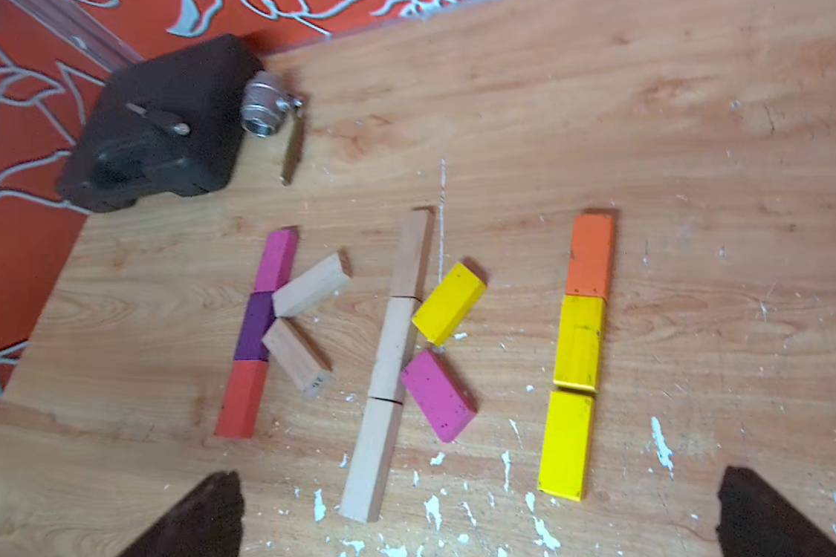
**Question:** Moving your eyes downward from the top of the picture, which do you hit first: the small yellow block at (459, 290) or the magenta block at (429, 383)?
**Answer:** the small yellow block

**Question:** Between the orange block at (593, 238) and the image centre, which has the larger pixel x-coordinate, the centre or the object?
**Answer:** the object

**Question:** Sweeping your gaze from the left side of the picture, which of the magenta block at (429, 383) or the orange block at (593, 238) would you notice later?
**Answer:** the orange block

